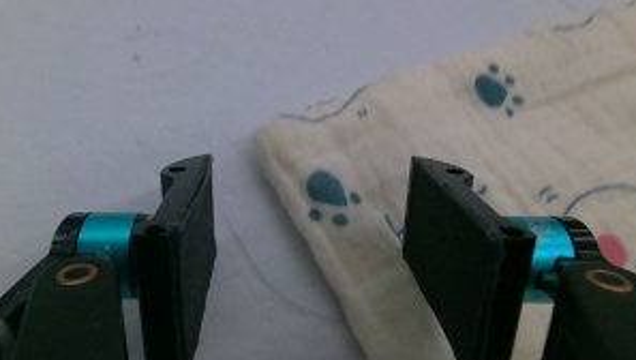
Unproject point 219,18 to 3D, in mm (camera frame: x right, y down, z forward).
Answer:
(-31, -52, 144)

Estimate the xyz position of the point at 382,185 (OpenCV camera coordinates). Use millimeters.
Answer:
(16, 1, 124)

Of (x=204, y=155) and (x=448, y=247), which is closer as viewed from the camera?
(x=448, y=247)

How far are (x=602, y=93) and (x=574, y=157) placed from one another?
0.032 metres

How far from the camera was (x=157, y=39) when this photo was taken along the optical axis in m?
0.135

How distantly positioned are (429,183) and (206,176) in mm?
42

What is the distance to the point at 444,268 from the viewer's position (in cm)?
8.4

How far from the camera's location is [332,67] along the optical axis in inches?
5.58

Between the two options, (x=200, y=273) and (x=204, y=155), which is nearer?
(x=200, y=273)

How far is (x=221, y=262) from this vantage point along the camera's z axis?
105 mm

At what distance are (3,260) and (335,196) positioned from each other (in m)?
0.079

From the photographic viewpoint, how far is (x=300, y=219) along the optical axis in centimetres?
11.4

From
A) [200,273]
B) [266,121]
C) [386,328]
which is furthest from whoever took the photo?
[266,121]

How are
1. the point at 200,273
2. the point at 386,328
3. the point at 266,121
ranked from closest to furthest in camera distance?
the point at 200,273 < the point at 386,328 < the point at 266,121

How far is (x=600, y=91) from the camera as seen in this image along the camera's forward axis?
15.8 centimetres

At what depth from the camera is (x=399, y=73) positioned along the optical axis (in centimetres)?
14.5

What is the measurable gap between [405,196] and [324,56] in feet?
0.167

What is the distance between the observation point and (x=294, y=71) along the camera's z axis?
138 mm

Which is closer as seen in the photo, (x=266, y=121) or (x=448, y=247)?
(x=448, y=247)

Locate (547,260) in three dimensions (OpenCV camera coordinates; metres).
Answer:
(0.036, 0.013, 0.078)

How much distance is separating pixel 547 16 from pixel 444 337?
126mm

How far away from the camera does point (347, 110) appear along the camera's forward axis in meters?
0.134
